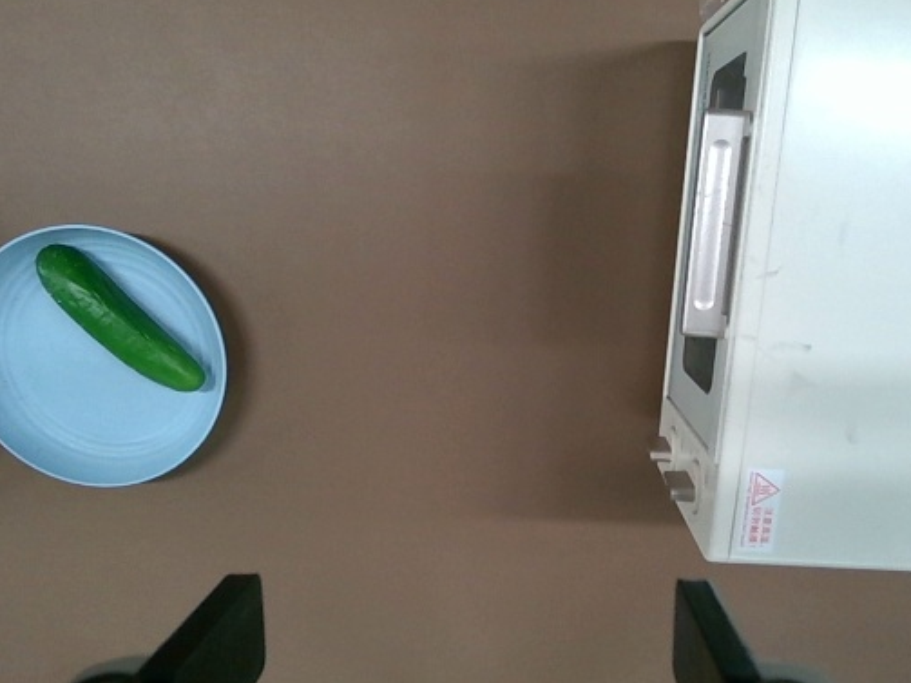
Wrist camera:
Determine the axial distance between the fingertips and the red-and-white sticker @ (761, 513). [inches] 10.6 in
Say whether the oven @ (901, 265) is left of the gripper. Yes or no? No
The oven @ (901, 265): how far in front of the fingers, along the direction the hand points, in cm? 25.8 cm
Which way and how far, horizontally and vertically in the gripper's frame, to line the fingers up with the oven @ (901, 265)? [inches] Right: 8.9 in, then up: 2.5 in
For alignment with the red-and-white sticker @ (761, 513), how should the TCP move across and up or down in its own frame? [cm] Right: 15.4 cm, then down: 8.9 cm
